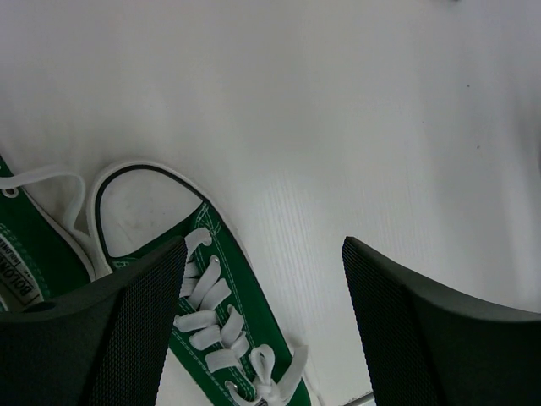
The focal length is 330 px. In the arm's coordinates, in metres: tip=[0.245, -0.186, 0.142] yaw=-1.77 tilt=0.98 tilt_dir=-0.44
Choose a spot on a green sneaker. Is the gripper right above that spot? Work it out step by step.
Green sneaker: at (228, 342)
Going straight down, the gripper lands at: (220, 238)
Gap right in the image ≈ -0.002 m
Gap up in the image ≈ -0.063 m
Image right, in the arm's axes = (cos(yaw), sin(yaw)) = (cos(-1.77), sin(-1.77)) = (-0.198, -0.980)
Image up, in the arm's axes = (-sin(yaw), cos(yaw)) = (0.980, -0.198)
Move = gap right × image right + gap up × image up = -0.002 × (-0.198, -0.980) + (-0.063) × (0.980, -0.198) = (-0.061, 0.014) m
Target = tip + move = (0.245, -0.186) + (-0.061, 0.014) = (0.184, -0.172) m
Distance to move = √((-0.061)² + 0.014²) = 0.063 m
Lined up (within 0.02 m)? 0.063 ≥ 0.02, so no
